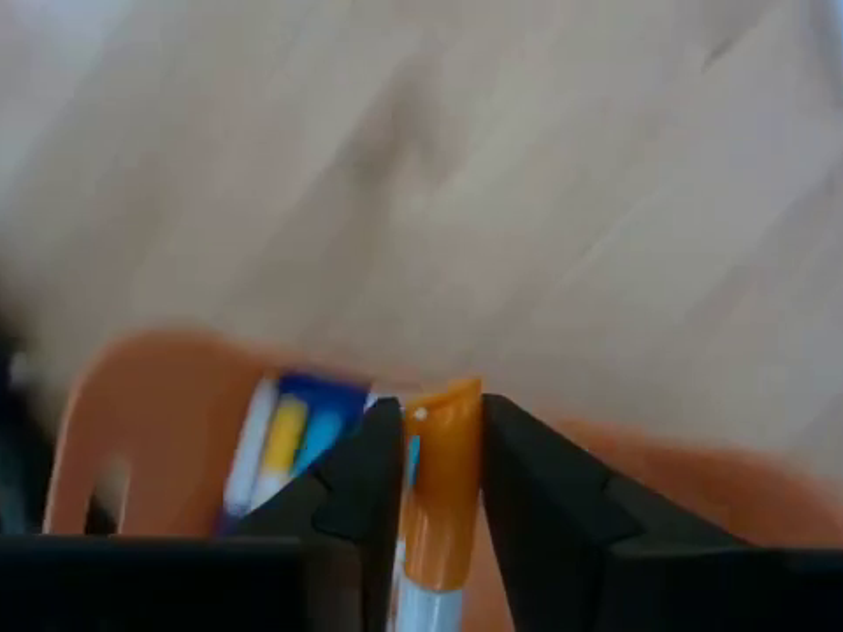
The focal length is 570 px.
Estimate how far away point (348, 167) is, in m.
0.247
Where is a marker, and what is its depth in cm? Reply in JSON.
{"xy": [287, 427], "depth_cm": 20.7}
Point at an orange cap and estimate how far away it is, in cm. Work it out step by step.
Location: (443, 415)
Opposite edges: (440, 590), (443, 394)
Size in pixels = √((443 − 440)² + (590 − 394)²) = 196 px
True size ≈ 3.4 cm
Depth = focal length × true size ÷ size in pixels = 570 × 3.4 ÷ 196 = 9.9 cm
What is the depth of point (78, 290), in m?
0.298
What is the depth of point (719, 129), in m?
0.196
